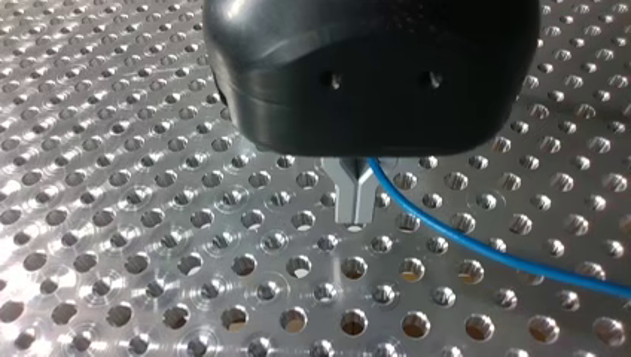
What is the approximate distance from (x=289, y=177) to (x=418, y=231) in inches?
2.27

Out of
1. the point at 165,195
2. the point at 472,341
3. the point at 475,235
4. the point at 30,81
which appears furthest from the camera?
the point at 30,81

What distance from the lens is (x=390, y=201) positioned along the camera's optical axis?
0.585 feet

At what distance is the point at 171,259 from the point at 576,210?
0.153m

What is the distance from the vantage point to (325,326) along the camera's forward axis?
15.1 cm

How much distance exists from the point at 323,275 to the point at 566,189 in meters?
0.101

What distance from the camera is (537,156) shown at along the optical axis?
18.8 centimetres

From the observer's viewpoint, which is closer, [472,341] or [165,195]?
[472,341]

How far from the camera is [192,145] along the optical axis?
0.669 ft

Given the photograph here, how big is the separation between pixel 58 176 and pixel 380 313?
0.150 m

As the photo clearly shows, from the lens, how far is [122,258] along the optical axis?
0.171 meters

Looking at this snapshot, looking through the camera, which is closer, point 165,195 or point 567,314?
point 567,314

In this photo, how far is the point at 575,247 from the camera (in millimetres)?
162

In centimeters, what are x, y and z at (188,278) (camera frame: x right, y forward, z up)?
(-4.8, 16.5, -3.1)

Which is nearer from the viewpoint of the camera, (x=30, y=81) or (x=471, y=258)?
(x=471, y=258)

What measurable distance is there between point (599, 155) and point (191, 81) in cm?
19.0

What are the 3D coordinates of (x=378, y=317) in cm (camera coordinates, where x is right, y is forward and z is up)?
(1.9, 15.1, -4.2)

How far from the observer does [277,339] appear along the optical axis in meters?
0.149

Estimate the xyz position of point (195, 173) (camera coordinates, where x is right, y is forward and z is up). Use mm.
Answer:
(-54, 194, 8)

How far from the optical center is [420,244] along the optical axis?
16.7 centimetres

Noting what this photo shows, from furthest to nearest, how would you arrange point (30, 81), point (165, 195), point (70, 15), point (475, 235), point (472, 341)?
1. point (70, 15)
2. point (30, 81)
3. point (165, 195)
4. point (475, 235)
5. point (472, 341)

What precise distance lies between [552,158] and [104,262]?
0.182 meters

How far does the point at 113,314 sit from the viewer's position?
6.32 inches
